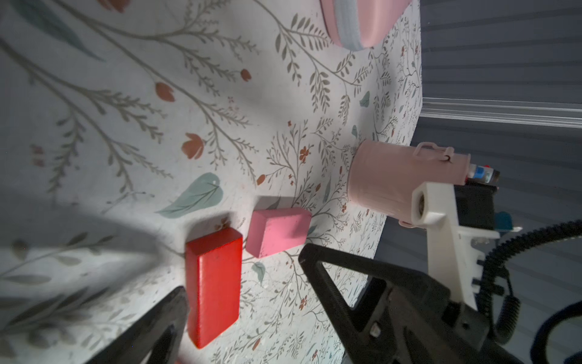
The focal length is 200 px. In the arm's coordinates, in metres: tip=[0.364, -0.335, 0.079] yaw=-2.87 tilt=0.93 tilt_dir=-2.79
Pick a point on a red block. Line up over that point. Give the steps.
Red block: pixel (215, 284)
Spot straight below the gripper: (233, 258)
Gap right in the picture ≈ -0.014 m
Gap up in the picture ≈ -0.008 m
Picture right, in the arm's axes = (cos(yaw), sin(yaw)) = (cos(-2.87), sin(-2.87)) = (-0.963, -0.268)
Picture up, in the arm's axes = (-sin(yaw), cos(yaw)) = (0.268, -0.963)
Move = gap right * picture right + gap up * picture up = -0.014 * (-0.963, -0.268) + (-0.008) * (0.268, -0.963) = (0.011, 0.011) m
New position = tip + move = (0.364, -0.335) + (0.011, 0.011) = (0.375, -0.324) m
Distance to move = sqrt(0.011^2 + 0.011^2) = 0.016 m
Lined up already (within 0.02 m)? 0.016 < 0.02, so yes
